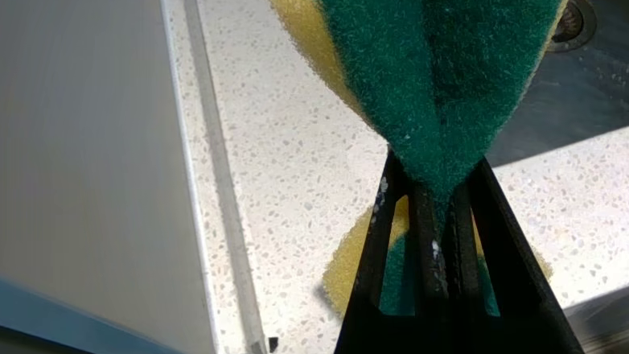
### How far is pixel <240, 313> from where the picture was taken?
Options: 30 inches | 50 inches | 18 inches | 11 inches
11 inches

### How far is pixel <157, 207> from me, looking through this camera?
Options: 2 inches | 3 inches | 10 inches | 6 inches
10 inches

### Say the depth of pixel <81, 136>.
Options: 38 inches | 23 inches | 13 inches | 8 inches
8 inches

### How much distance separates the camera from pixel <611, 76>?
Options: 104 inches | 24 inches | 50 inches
24 inches

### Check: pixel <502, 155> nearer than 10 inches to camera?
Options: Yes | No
No

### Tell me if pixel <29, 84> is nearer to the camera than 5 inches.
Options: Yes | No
No

